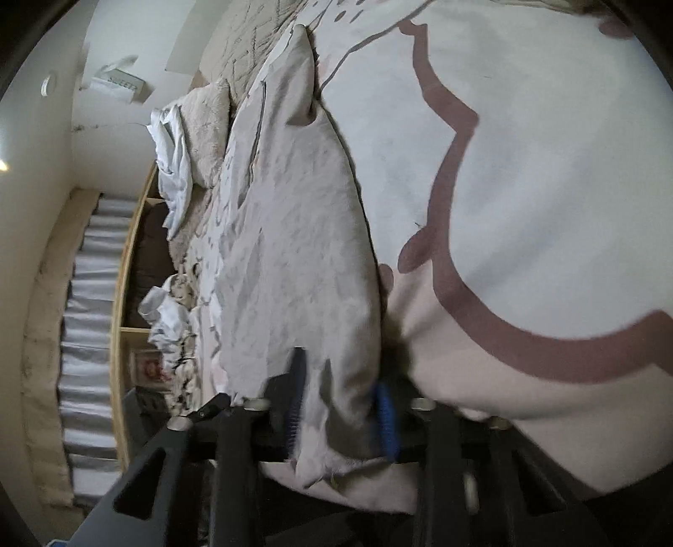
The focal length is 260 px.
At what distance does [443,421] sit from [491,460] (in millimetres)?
20

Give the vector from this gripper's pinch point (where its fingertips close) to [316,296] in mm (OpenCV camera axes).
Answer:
(-13, -32, 4)

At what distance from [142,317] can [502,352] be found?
108.4cm

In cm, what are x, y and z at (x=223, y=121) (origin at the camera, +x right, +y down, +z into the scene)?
(-36.4, -52.4, 64.2)

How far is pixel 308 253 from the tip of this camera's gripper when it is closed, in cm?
5.9

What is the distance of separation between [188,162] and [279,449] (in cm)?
87.3

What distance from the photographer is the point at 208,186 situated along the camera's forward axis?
2.378 ft

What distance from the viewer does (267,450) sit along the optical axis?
0.208ft

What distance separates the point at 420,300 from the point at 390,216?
40 millimetres

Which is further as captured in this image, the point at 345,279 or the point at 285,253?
the point at 285,253

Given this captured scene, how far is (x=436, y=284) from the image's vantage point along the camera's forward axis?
8.4 centimetres

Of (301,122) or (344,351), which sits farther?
(301,122)

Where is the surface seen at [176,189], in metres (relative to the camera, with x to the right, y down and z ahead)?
(-0.595, -0.355, 0.767)

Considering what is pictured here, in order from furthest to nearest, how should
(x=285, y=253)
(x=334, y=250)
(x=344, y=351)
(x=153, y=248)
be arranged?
(x=153, y=248) → (x=285, y=253) → (x=334, y=250) → (x=344, y=351)

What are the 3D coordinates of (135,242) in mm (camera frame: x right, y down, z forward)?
(-903, -197, 877)

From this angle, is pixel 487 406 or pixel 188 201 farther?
pixel 188 201

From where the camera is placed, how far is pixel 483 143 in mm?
67

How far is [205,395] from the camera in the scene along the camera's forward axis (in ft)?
1.458

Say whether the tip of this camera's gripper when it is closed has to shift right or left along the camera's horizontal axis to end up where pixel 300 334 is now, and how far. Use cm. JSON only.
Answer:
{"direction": "left", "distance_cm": 2.2}

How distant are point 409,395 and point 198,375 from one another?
1.831 ft

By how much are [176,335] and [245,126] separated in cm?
54.3

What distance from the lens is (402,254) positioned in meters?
0.101

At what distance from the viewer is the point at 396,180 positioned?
0.105m

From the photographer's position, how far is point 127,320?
739mm

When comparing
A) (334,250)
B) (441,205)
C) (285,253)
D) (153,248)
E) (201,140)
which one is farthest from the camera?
(153,248)

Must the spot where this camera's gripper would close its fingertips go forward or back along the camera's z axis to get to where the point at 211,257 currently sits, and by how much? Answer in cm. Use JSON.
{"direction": "forward", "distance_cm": 46.9}

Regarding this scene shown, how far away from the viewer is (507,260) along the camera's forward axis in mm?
61
